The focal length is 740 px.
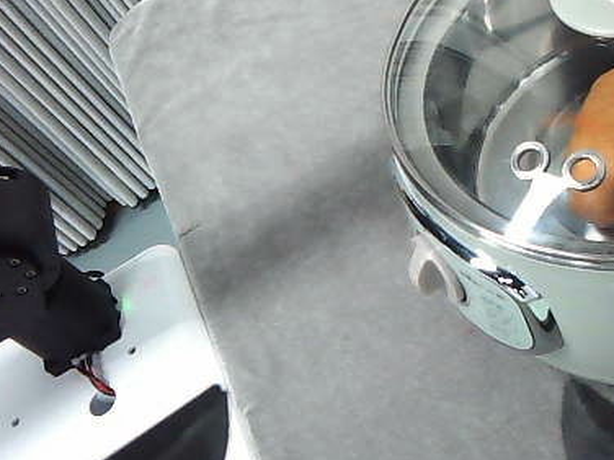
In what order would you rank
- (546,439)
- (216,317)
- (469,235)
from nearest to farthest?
1. (469,235)
2. (546,439)
3. (216,317)

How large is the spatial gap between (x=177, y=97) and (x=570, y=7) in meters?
0.434

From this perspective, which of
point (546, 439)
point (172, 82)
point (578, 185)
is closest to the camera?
point (578, 185)

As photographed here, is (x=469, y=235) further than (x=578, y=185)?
Yes

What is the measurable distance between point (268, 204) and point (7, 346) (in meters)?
0.220

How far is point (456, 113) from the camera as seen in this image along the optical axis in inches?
15.54

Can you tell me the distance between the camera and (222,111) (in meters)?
0.627

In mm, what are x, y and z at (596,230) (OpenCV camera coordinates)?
(145, 0, 357)

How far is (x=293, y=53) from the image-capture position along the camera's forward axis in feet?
2.070

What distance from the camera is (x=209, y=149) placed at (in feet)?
1.993

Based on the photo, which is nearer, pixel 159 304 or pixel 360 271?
pixel 360 271

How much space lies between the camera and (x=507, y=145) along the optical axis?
0.423 meters

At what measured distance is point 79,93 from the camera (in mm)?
1612

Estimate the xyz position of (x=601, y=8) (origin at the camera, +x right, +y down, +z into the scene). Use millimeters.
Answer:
(116, -87, 281)

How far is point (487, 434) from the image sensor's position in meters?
0.382

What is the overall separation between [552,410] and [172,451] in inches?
12.40

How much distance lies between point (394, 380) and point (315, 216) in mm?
144

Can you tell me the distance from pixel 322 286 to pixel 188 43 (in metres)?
0.327

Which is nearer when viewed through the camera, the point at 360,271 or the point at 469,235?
the point at 469,235

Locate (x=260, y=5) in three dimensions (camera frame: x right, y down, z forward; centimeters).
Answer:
(-4.2, -20.7, 69.0)

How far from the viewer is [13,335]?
48.8 cm

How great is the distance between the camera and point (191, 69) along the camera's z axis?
0.680 metres

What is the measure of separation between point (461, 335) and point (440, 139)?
0.123 meters
